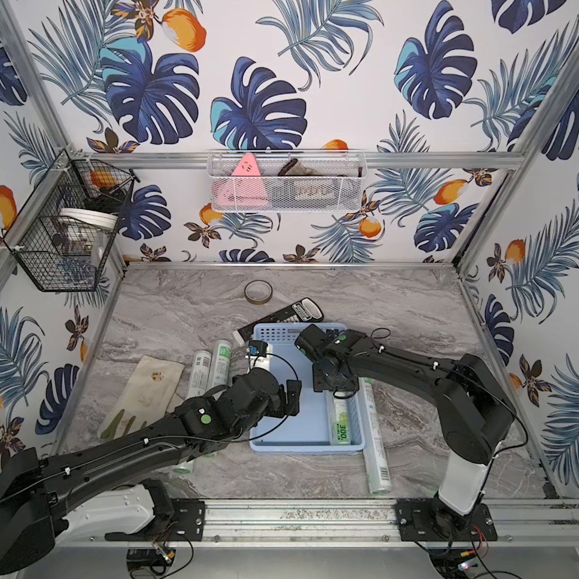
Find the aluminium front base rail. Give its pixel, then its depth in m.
(538, 520), 0.774 m
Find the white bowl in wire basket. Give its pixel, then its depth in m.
(71, 221), 0.794 m
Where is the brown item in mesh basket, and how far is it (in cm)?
(293, 167), 91.6 cm
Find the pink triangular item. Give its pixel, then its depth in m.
(246, 188), 0.886 m
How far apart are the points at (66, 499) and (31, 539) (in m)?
0.05
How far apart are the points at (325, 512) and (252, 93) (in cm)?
95.9
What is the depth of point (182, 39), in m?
0.76
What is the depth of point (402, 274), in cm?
121.7
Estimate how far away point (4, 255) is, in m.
0.70
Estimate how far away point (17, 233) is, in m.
0.74
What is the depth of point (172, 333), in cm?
106.4
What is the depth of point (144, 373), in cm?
97.2
